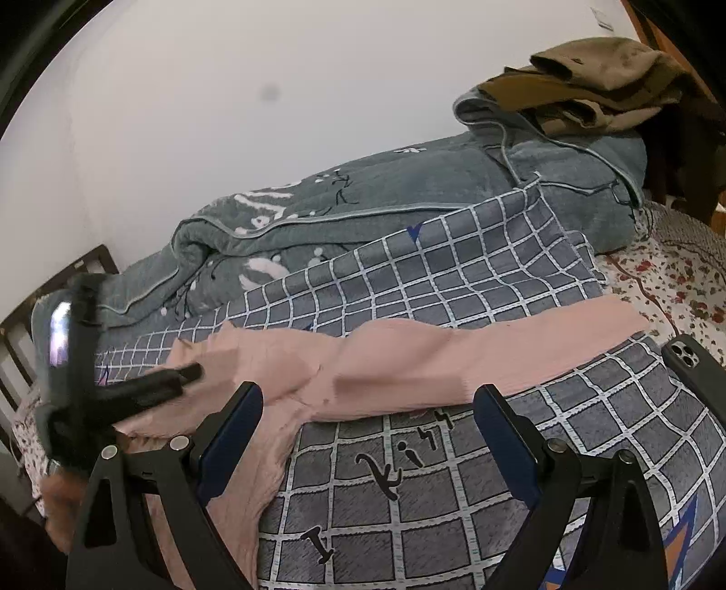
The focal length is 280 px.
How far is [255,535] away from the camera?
13.4cm

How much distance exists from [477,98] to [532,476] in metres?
0.501

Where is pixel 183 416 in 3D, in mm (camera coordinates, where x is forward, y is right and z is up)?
(265, -222, -128)

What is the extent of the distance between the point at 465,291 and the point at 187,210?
0.945m

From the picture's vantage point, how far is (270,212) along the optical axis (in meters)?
0.532

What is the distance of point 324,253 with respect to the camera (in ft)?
1.434

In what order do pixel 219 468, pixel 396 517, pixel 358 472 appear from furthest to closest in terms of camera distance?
pixel 358 472, pixel 396 517, pixel 219 468

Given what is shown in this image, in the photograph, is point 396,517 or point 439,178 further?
point 439,178

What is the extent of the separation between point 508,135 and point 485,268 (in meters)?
0.240

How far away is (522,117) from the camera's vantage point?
12.46 inches

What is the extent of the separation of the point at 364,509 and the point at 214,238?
1.620ft

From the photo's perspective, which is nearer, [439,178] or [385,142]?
[439,178]

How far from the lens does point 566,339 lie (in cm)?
21.6

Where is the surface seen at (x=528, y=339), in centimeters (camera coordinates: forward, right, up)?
(23.4, 15.2, -2.8)

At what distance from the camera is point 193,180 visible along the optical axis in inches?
29.09

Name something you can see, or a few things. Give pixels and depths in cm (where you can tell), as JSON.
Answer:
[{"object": "grey quilt", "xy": [409, 191], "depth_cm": 40.5}, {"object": "pink garment", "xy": [399, 363], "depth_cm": 23.6}, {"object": "phone", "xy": [694, 368]}, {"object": "checked blanket", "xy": [454, 282], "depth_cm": 36.5}]

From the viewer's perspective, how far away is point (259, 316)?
42.7 cm

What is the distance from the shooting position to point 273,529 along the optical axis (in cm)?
14.3
